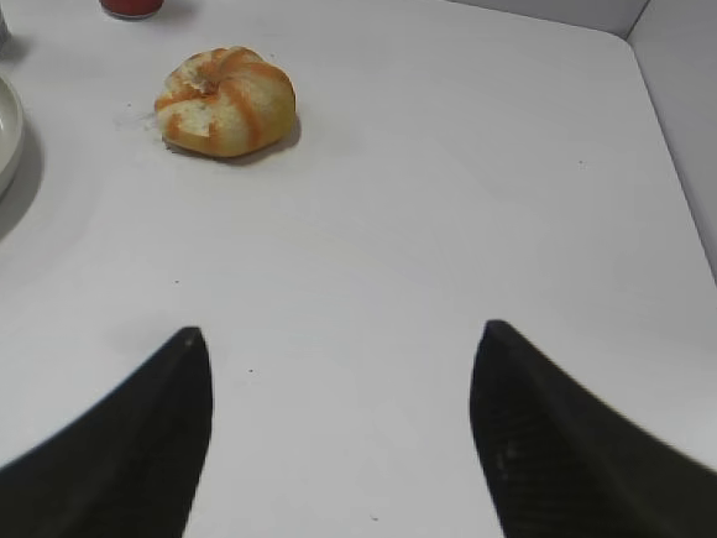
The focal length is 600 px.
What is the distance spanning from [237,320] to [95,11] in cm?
33.2

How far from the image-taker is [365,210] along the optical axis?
0.39 m

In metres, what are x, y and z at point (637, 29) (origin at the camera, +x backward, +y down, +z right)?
(-0.555, -0.220, 0.255)

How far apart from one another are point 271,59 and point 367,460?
1.088ft

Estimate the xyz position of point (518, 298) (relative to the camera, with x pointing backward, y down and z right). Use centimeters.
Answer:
(-35.7, 1.7, 9.4)

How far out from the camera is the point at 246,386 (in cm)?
31.2

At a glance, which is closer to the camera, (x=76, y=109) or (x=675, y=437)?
(x=675, y=437)

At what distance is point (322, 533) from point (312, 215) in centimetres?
18.7

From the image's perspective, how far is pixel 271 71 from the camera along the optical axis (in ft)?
1.31

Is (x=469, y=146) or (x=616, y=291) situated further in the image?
(x=469, y=146)

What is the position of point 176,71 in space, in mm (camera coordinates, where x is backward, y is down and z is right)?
(-420, -138, -127)

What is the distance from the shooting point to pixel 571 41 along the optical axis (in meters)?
0.55

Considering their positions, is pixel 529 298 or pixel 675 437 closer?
pixel 675 437

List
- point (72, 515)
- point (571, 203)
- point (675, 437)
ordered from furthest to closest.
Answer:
point (571, 203) → point (675, 437) → point (72, 515)

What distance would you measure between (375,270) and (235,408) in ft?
0.37

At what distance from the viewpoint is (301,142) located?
42.5 centimetres

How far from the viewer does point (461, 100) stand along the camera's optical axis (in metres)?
0.47

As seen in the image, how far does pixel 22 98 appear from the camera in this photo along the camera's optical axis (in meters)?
0.42

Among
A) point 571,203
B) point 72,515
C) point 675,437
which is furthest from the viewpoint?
point 571,203

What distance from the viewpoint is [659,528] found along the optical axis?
0.207ft

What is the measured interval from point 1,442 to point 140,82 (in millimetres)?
274

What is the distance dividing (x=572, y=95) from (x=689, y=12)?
102mm

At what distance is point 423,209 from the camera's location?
394mm
